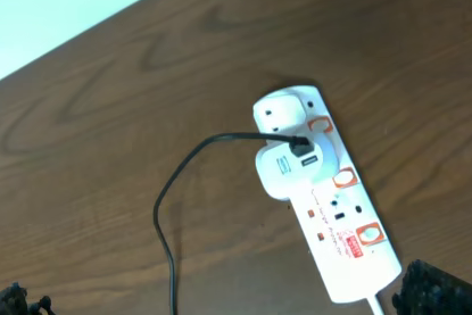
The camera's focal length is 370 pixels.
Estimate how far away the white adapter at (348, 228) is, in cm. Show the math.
Real size: about 6.6 cm
Edge pixels: (309, 247), (376, 215)
Size in pixels = sqrt((376 - 309)^2 + (247 - 215)^2) = 74 px
Distance = focal length * real size / size in pixels = 370 * 6.6 / 74 = 33.0 cm
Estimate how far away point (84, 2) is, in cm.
46.5
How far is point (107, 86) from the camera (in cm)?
48.3
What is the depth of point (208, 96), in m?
0.43
